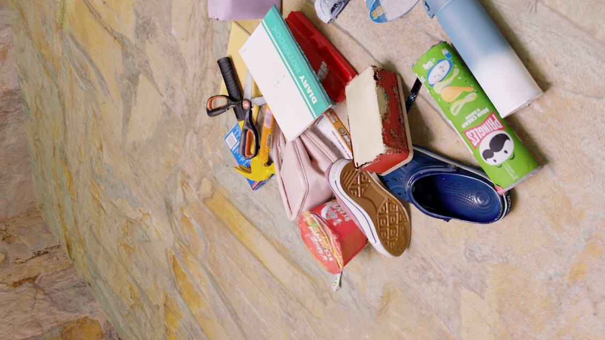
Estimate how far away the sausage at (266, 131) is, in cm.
107.0
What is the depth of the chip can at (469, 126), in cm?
72.8
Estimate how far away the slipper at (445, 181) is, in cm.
80.8
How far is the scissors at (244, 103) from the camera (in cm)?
110.6
